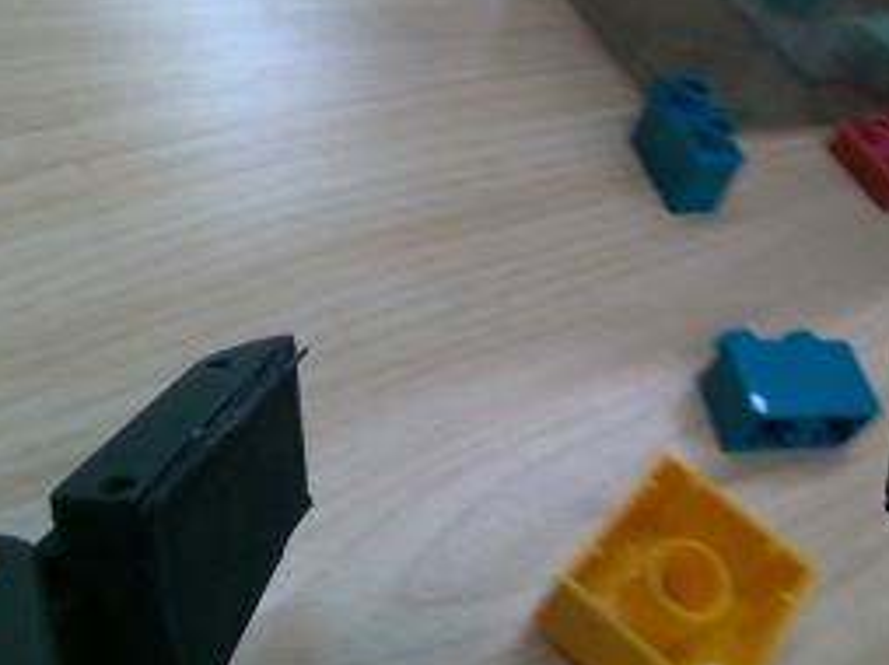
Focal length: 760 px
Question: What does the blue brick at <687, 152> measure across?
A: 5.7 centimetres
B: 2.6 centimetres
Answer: B: 2.6 centimetres

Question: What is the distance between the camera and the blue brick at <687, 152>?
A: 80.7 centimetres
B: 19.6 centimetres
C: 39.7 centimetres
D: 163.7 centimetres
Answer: B: 19.6 centimetres

